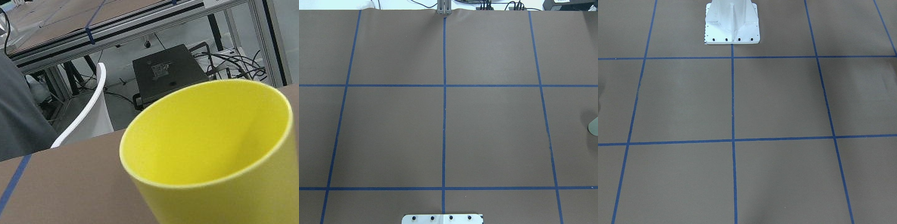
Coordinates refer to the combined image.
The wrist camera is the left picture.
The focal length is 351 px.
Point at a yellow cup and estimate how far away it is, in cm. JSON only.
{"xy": [218, 157], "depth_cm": 19.6}
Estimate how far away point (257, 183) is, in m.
0.133
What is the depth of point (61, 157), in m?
0.347
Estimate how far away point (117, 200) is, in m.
0.267
